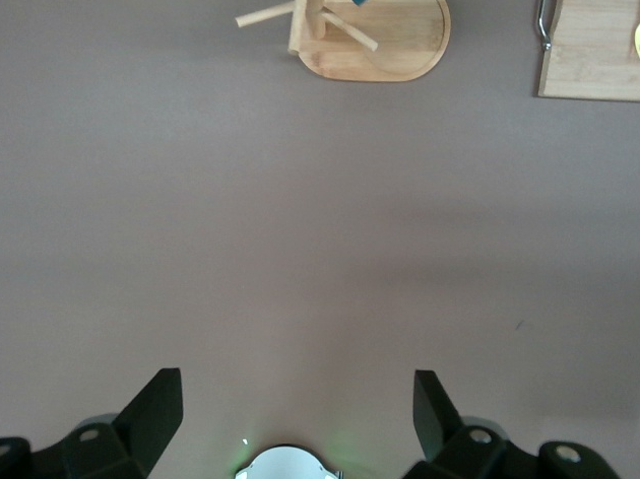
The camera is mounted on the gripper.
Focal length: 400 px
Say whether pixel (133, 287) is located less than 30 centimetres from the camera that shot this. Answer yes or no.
no
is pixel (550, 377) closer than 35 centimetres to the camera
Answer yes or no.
no
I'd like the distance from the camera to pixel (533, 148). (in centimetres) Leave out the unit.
58.7
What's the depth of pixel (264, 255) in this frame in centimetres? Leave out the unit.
62.9
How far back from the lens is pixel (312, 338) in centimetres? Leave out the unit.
65.9
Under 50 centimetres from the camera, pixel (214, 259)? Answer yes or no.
no
